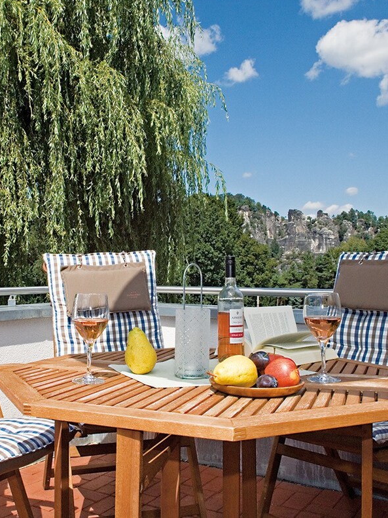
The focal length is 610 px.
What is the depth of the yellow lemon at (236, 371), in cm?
138.8
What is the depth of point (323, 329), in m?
1.519
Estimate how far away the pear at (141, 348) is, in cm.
163.5
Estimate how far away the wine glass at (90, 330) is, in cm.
159.4
